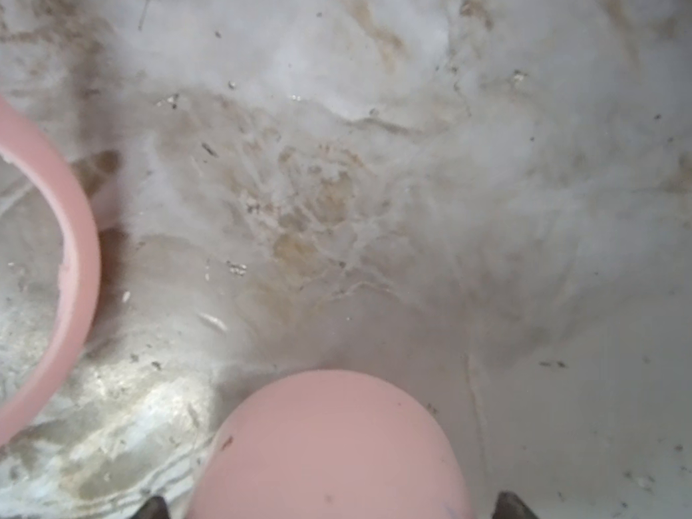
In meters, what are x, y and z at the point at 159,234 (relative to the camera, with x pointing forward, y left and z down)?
(0.106, 0.045, -0.006)

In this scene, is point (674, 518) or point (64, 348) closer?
point (64, 348)

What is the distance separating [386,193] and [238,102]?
3.9 centimetres

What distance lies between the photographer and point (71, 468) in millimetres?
113

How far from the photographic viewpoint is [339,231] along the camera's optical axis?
10.7cm

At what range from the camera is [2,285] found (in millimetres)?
107

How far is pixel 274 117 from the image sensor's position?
10.3 centimetres

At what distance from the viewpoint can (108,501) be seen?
0.375 feet

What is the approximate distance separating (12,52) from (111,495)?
0.104 m

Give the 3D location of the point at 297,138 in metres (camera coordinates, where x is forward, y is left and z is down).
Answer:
(0.104, 0.012, -0.026)

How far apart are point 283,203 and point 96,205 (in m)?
0.045

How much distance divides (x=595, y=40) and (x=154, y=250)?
111 millimetres

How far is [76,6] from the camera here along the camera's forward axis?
99 millimetres

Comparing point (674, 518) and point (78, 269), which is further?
point (674, 518)

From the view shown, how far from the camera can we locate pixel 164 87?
0.334 ft

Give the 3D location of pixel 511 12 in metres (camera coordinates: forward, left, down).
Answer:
(0.101, -0.037, -0.051)

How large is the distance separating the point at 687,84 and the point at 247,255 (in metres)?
0.108

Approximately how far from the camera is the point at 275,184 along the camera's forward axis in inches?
4.14

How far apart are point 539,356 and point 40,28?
0.451 feet

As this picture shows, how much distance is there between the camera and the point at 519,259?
0.108m
